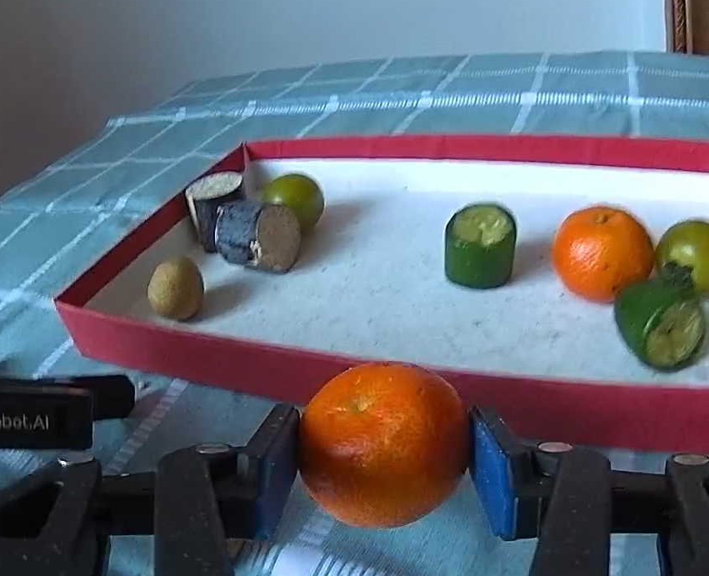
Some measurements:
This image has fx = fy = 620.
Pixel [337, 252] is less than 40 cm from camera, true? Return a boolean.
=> True
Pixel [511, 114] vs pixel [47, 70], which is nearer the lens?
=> pixel [511, 114]
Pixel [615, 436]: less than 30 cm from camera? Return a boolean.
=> True
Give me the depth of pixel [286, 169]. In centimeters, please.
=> 39.1
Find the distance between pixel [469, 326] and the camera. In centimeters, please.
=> 25.2
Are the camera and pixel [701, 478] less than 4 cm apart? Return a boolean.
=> False
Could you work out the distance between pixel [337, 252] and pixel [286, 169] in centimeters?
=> 10.0
